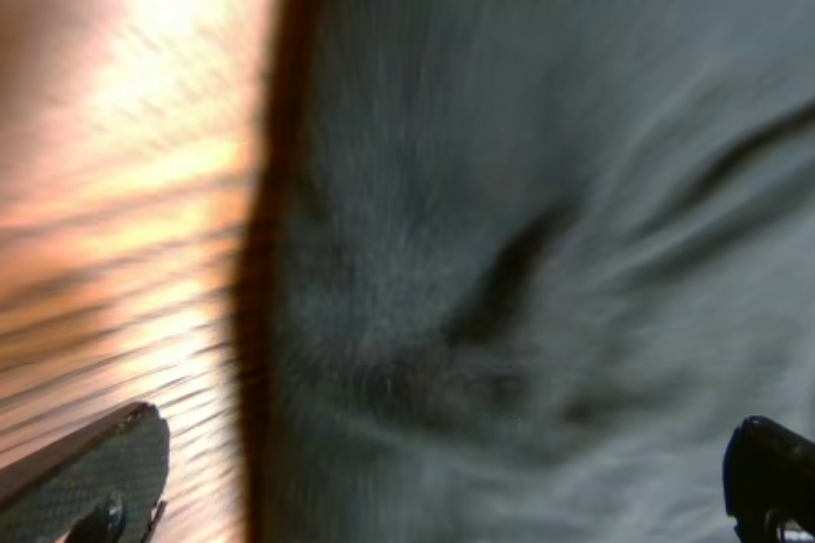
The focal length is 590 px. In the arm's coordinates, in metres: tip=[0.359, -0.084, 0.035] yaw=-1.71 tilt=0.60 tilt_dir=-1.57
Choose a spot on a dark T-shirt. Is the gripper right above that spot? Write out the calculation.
Dark T-shirt: at (644, 86)
Going straight down, the gripper lands at: (323, 310)
Offset right in the image ≈ 0.099 m
Offset up in the image ≈ 0.043 m
Image right, in the arm's axes = (cos(yaw), sin(yaw)) = (cos(-1.71), sin(-1.71)) = (-0.139, -0.990)
Image up, in the arm's axes = (-sin(yaw), cos(yaw)) = (0.990, -0.139)
Move = offset right × image right + offset up × image up = 0.099 × (-0.139, -0.990) + 0.043 × (0.990, -0.139) = (0.029, -0.104) m
New position = tip + move = (0.359, -0.084) + (0.029, -0.104) = (0.388, -0.188) m
Distance to move = √(0.029² + (-0.104)²) = 0.108 m
Lined up (within 0.02 m)? 0.108 ≥ 0.02, so no
